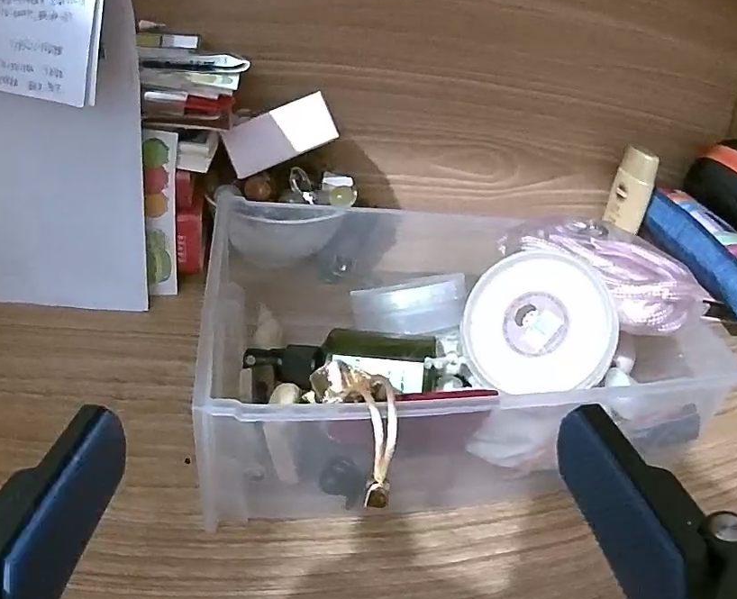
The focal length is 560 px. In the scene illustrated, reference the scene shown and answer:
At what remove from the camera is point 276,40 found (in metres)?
0.371

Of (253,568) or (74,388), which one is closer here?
(253,568)

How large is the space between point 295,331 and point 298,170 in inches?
4.32

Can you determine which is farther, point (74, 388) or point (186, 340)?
point (186, 340)

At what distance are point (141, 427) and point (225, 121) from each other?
0.178 metres

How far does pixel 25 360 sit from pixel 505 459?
0.838 feet

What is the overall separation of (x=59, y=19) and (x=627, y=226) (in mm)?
467

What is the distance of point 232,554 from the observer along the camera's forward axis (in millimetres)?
205

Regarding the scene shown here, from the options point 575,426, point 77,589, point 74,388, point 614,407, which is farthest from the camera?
point 74,388

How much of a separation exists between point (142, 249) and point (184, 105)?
87 millimetres

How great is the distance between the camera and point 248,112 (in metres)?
0.357

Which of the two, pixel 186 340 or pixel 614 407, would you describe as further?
pixel 186 340

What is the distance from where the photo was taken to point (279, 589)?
19.6 cm

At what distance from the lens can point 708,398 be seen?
0.761 feet

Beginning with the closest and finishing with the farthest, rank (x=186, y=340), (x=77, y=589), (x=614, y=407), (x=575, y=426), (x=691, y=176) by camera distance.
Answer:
(x=575, y=426) < (x=77, y=589) < (x=614, y=407) < (x=186, y=340) < (x=691, y=176)

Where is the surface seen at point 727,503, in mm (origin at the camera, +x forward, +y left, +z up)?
(250, -203, -119)

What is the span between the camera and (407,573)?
0.689 feet

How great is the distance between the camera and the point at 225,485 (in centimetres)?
19.6

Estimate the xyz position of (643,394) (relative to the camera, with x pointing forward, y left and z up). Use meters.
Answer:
(0.210, -0.115, -0.041)

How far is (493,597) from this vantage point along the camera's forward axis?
8.00 inches

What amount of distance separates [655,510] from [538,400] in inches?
5.08

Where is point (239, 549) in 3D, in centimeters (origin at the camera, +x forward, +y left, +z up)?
(20.8, 5.2, -10.4)

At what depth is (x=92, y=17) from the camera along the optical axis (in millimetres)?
187
